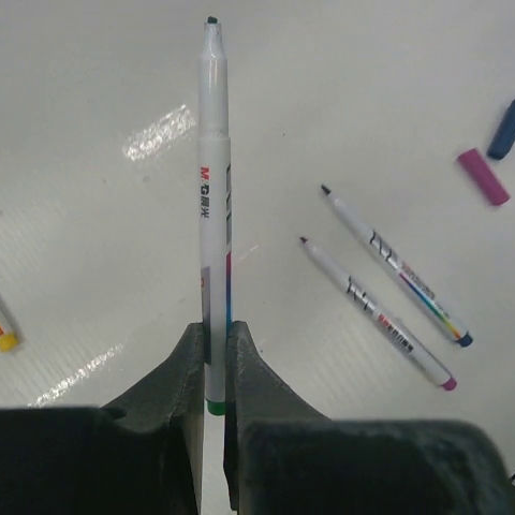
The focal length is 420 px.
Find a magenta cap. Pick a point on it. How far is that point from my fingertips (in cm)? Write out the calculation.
Where the fingertips would meet: pixel (219, 331), depth ~ 14.8 cm
Magenta cap: pixel (469, 160), depth ~ 26.9 cm
Forward = object depth - fingertip depth = 26.9 - 14.8 = 12.1 cm
Right of the fingertips ~ 15.6 cm
Down from the fingertips ~ -9.0 cm
Straight-line distance = sqrt(forward**2 + right**2 + down**2) = sqrt(12.1**2 + 15.6**2 + (-9.0)**2) = 21.7 cm
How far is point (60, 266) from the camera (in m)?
0.24
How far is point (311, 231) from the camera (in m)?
0.26
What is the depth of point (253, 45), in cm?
26.1
